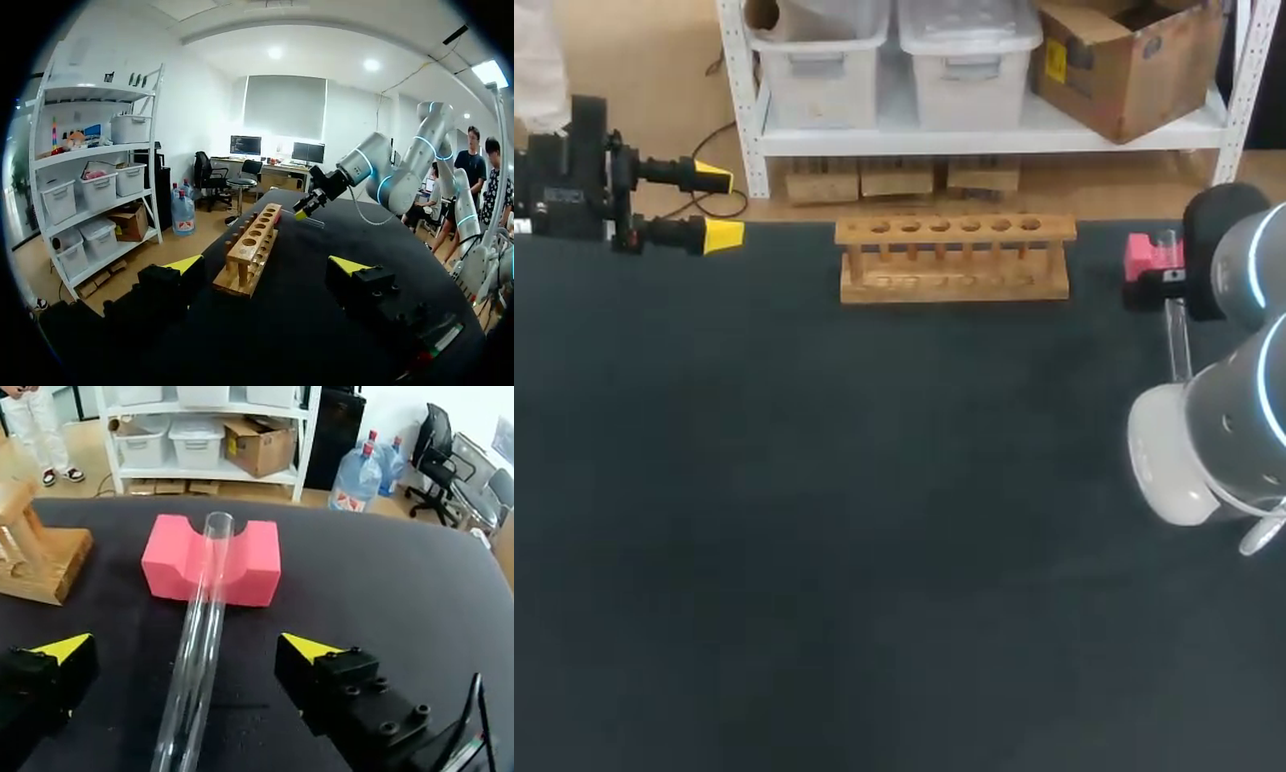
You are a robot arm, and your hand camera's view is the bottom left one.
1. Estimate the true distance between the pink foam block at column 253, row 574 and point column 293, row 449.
About 1.480 m.
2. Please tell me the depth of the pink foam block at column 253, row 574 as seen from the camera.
About 0.143 m.
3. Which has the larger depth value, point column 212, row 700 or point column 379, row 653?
Point column 379, row 653.
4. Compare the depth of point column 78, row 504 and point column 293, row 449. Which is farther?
Point column 293, row 449.
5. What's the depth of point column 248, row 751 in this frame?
About 0.113 m.
